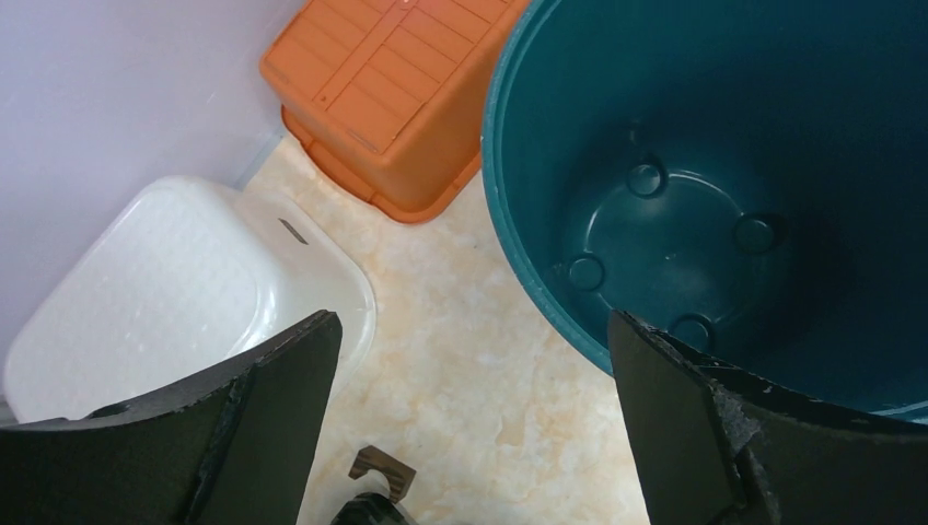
**Question:** The gripper must shift which way to line up with the smooth teal container at (707, 126), left or right?
**Answer:** right

**Question:** Current distance from fingertips to the orange bin at (378, 65)? No need to be exact.
**Answer:** 16 in

**Question:** Is the smooth teal container at (707, 126) still farther away than 8 in along the line the tool tip is pointing?
**Answer:** yes

